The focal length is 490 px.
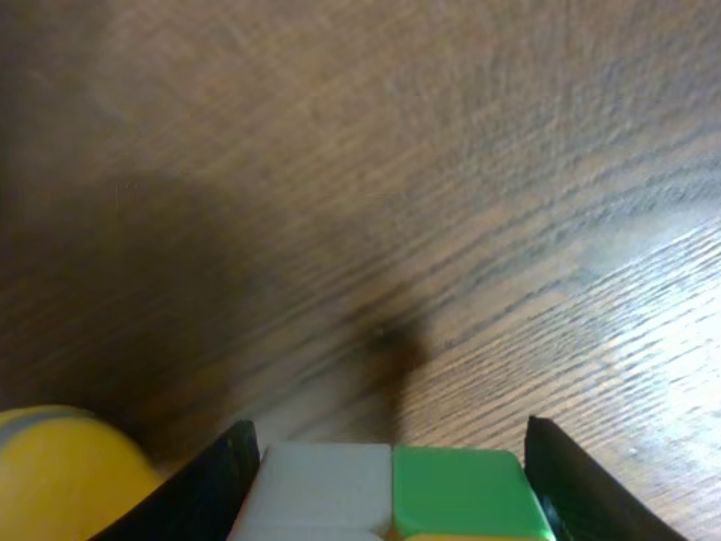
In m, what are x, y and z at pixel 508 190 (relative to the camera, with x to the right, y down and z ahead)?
(0.035, -0.019, 0.113)

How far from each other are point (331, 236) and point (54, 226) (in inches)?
2.73

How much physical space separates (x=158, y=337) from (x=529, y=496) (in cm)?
9.6

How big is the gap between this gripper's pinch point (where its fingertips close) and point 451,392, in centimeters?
3.6

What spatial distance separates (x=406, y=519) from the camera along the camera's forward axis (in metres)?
0.071

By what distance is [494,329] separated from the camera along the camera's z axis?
0.396ft

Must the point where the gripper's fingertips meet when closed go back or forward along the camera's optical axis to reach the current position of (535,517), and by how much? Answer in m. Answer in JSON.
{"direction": "back", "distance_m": 0.020}

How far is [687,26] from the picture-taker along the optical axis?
0.103 m

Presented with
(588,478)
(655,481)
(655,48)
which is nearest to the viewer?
(588,478)

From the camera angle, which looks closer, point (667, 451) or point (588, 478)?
point (588, 478)

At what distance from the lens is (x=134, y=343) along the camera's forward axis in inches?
5.06

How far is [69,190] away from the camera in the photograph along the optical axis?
0.121 meters

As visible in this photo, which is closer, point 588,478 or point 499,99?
point 588,478

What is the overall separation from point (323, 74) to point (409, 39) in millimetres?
21

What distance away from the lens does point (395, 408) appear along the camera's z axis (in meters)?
0.127

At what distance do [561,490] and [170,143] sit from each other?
109 millimetres

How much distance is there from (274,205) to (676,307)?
10.1 centimetres

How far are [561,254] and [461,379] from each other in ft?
0.130

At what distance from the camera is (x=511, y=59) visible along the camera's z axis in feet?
0.352

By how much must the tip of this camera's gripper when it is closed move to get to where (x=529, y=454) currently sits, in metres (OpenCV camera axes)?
(0.028, 0.000, -0.005)

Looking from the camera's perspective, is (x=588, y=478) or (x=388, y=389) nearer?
(x=588, y=478)

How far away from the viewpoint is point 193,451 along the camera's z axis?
13.4cm

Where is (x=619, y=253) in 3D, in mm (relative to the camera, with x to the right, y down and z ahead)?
(62, -4, 114)

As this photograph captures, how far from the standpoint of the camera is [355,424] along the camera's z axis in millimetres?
129

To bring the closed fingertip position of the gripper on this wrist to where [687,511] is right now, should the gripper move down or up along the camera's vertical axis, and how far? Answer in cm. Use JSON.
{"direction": "down", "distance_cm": 3.1}

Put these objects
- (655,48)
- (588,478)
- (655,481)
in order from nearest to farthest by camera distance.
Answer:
(588,478)
(655,48)
(655,481)

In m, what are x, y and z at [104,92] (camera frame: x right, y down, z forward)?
(-0.060, -0.042, 0.116)
